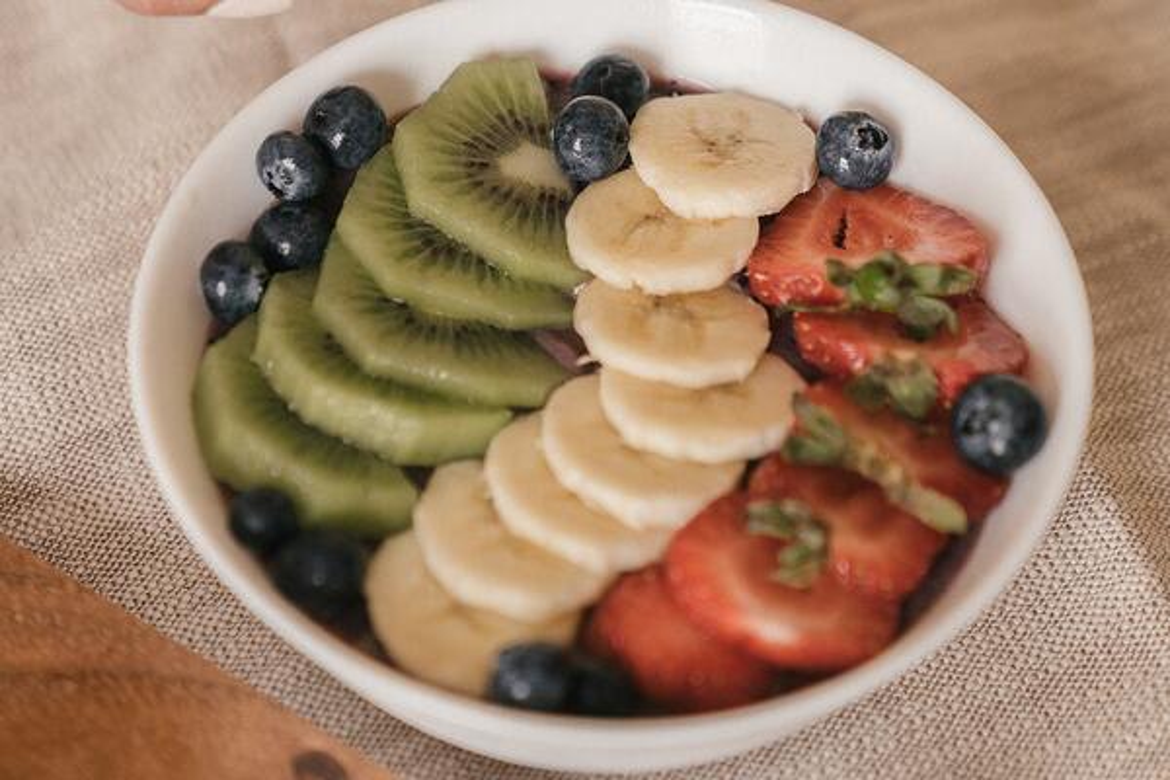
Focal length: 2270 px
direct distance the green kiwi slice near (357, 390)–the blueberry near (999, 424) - 10.2 centimeters.
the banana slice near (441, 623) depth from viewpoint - 34.2 centimeters.
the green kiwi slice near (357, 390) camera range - 36.4 centimeters.
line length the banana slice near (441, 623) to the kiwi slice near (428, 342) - 5.3 centimeters.
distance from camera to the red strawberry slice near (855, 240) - 38.7 centimeters.
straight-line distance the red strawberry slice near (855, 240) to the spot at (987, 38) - 11.9 centimeters.
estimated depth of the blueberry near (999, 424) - 34.7 centimeters.
